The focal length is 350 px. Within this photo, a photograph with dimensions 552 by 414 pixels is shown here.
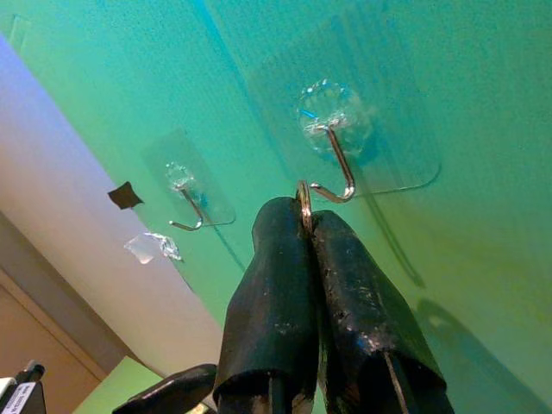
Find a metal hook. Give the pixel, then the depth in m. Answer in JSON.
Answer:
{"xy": [347, 174], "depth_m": 0.124}

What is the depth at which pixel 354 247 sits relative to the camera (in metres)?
0.078

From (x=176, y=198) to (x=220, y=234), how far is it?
1.43 inches

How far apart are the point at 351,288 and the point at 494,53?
2.55 inches

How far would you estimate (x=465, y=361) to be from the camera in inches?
5.96

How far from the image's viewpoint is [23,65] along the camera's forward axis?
241mm

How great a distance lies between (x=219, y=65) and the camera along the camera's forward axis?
0.439ft

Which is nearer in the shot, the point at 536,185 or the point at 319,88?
the point at 536,185

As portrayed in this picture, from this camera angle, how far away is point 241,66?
0.418ft

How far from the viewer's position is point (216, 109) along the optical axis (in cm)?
14.9

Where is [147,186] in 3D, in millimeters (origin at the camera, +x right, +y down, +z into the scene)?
(-85, -11, 231)

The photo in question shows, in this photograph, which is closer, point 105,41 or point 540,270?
point 540,270

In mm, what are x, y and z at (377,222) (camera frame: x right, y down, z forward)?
(39, 7, 133)

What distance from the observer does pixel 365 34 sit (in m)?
0.096

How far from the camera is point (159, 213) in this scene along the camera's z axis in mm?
246

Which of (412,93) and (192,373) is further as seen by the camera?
(192,373)

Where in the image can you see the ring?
(302,203)

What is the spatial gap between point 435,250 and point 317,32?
3.32 inches
